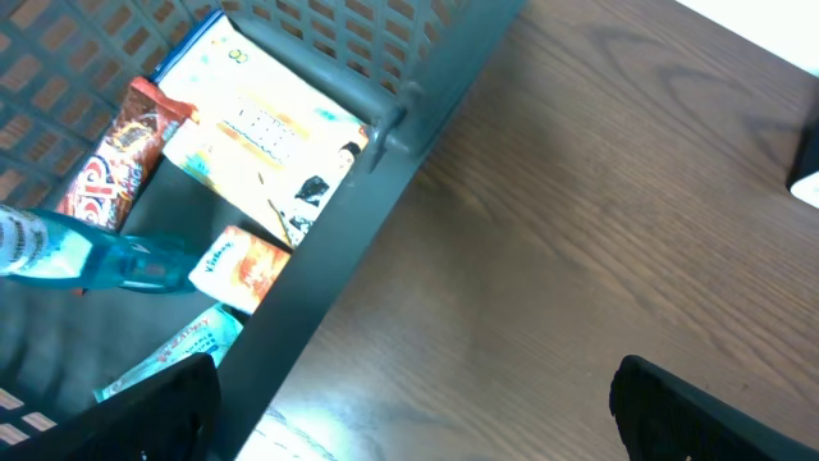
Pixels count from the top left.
> How far to the left or right of where the gripper is pointing is the flat yellow-and-white carton near column 256, row 128?
5.1 inches left.
> Measure the sideways offset of the red foil wrapper near column 122, row 153 from the jaws.
9.3 inches left.
> Does the TCP fall short of the flat yellow-and-white carton near column 256, row 128 after 7 inches along its heading? (yes/no)
Yes.
